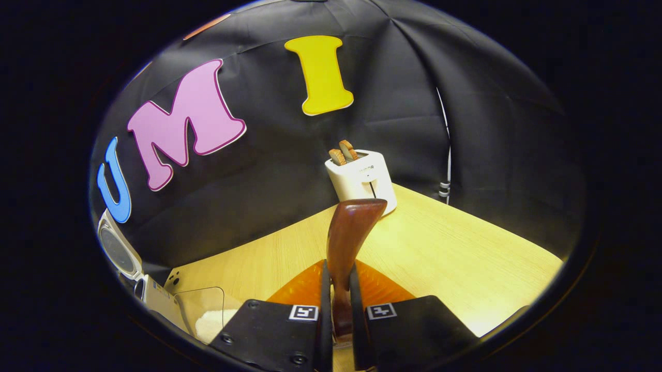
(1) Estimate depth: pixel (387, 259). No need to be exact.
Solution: Approximately 28 centimetres.
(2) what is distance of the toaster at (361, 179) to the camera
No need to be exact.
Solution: Approximately 35 centimetres.
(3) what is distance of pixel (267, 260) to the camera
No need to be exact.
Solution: Approximately 39 centimetres.
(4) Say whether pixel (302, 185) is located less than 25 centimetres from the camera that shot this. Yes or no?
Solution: No.
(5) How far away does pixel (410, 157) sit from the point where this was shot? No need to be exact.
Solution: Approximately 53 centimetres.
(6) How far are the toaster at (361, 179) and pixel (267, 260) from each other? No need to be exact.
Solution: Approximately 34 centimetres.
